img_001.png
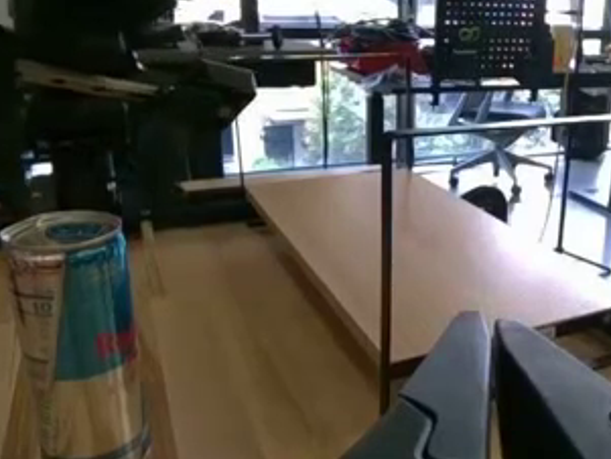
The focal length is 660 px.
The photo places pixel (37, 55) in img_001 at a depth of thirty-five centimetres.
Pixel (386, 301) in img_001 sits thirty-six centimetres from the camera.
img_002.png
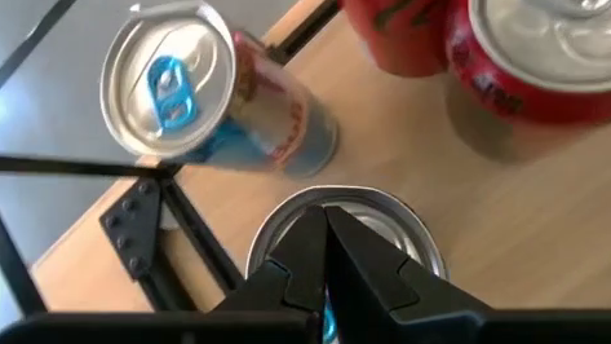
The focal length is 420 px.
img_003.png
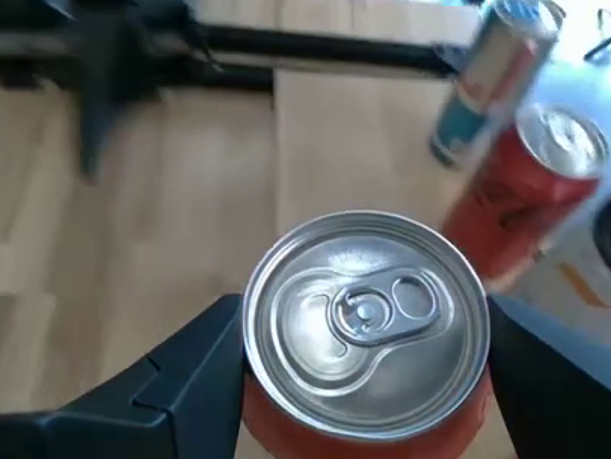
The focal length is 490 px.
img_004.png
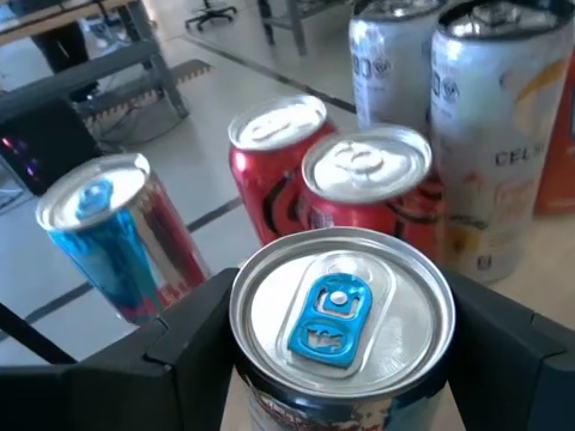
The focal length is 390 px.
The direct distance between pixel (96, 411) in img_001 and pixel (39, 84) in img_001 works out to sixteen centimetres.
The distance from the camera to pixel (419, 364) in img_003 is nine centimetres.
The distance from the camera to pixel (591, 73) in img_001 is two hundred fifty-nine centimetres.
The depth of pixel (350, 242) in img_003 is eleven centimetres.
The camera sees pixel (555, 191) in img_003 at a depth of twenty-six centimetres.
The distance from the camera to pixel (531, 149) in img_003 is twenty-six centimetres.
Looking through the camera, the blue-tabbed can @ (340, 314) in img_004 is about eight centimetres away.
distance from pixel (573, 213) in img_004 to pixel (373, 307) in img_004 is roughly twenty-six centimetres
